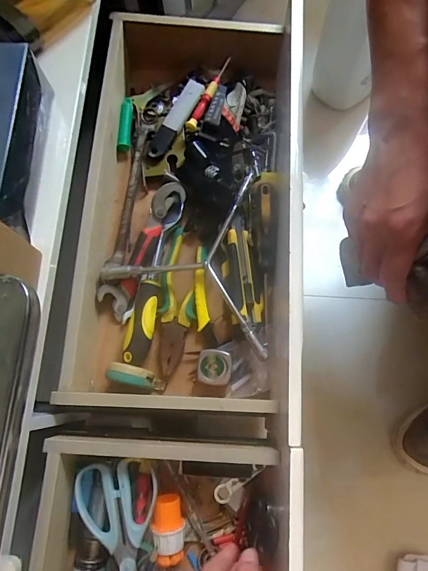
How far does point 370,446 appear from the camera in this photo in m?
0.552

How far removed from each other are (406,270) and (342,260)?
0.187m

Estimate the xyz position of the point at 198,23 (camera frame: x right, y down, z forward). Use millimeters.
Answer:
(-20, -345, 503)

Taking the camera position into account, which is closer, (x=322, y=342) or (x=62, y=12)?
(x=62, y=12)

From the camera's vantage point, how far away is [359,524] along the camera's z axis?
52.6 cm

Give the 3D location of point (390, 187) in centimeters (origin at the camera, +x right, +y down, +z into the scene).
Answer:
(15.3, -8.3, 31.0)

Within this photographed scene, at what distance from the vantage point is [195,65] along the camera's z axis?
1.816 feet

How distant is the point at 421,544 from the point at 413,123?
1.923ft

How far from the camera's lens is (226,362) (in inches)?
16.80

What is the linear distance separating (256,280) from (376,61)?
246mm

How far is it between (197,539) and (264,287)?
0.305 meters

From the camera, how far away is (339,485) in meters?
0.545

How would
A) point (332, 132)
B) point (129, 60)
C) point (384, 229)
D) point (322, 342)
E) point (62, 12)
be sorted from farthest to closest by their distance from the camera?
point (332, 132) > point (322, 342) > point (129, 60) > point (62, 12) > point (384, 229)

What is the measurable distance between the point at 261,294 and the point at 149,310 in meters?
0.143

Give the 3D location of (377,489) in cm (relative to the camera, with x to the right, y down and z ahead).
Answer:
(26.1, 32.8, 53.9)

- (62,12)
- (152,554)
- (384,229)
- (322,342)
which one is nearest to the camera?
(384,229)

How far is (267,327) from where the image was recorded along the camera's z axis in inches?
17.75

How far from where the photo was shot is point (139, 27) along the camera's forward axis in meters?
0.511

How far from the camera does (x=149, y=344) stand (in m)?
0.436

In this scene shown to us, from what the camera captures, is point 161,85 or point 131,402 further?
point 161,85

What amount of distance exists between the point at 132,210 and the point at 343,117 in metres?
0.489

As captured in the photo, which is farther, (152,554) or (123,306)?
(123,306)

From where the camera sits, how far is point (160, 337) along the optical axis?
17.53 inches
